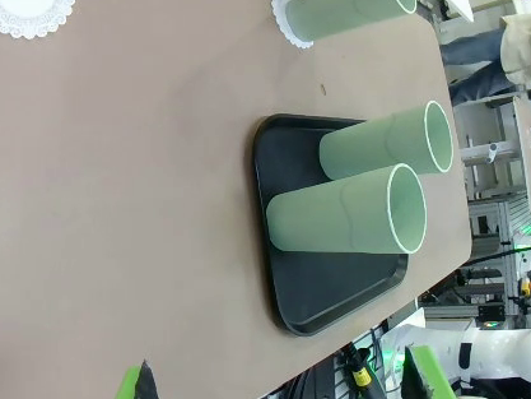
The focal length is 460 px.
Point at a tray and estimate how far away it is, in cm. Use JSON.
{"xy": [317, 287], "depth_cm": 56.9}
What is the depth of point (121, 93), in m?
0.387
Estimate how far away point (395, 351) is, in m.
0.976
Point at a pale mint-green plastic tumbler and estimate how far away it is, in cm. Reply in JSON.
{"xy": [371, 210], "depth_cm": 40.9}
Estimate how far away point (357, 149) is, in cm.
55.6
